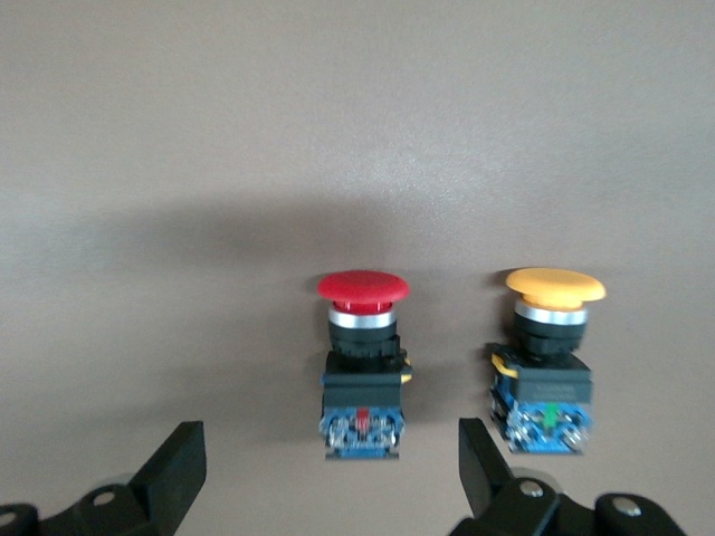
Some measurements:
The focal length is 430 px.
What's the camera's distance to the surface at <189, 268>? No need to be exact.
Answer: 0.20 meters
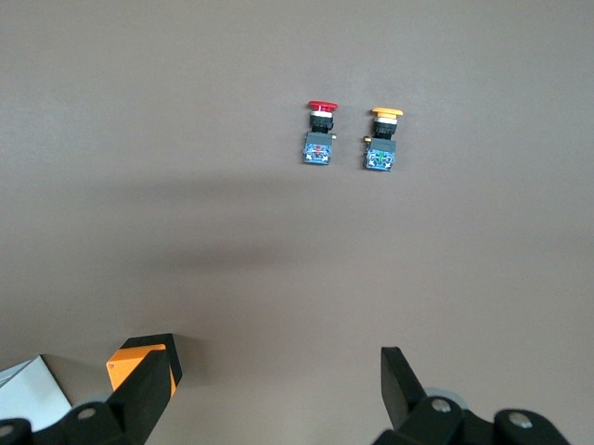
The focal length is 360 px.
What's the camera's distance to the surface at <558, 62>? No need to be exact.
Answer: 0.45 meters
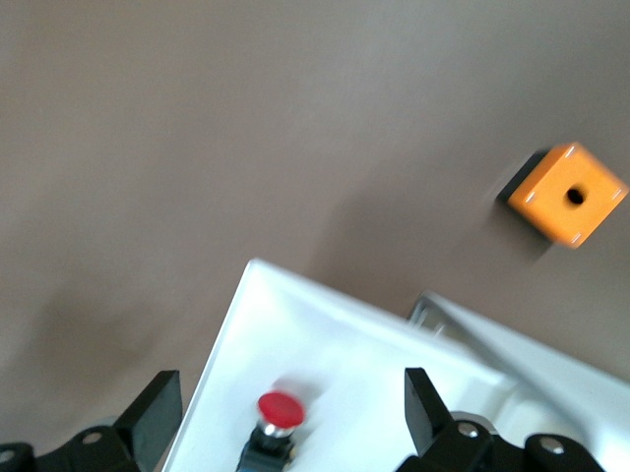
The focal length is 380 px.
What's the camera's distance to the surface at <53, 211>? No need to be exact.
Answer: 0.45 meters
